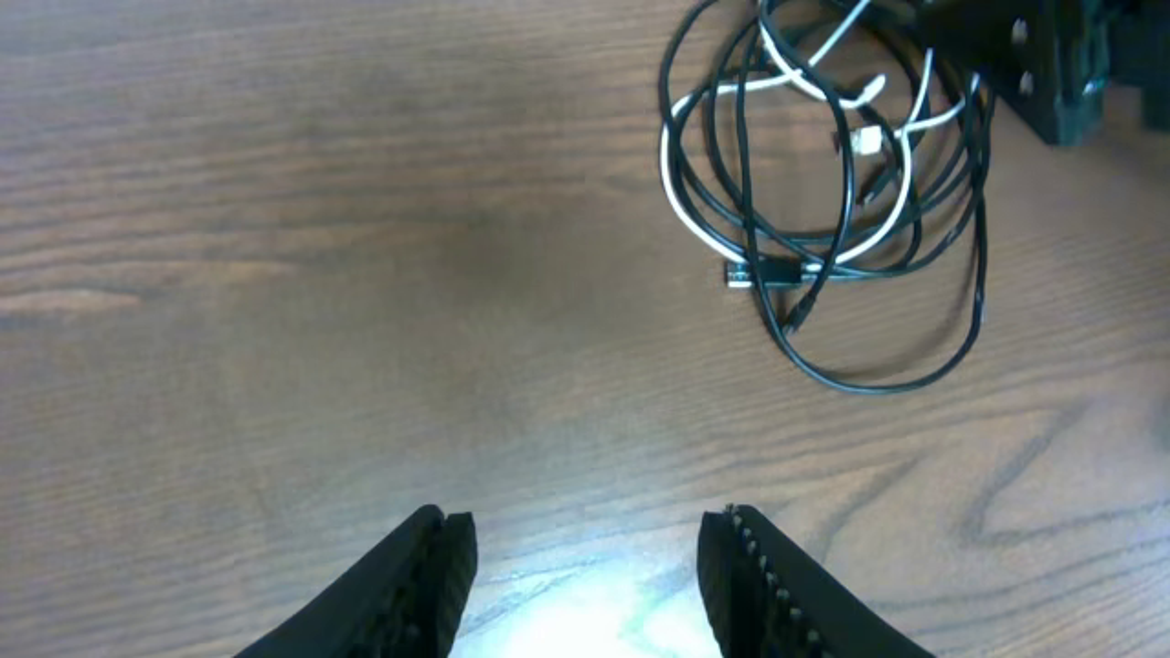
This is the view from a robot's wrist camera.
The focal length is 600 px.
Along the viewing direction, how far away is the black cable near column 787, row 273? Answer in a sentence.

The camera sees the black cable near column 787, row 273 at a depth of 12.9 inches.

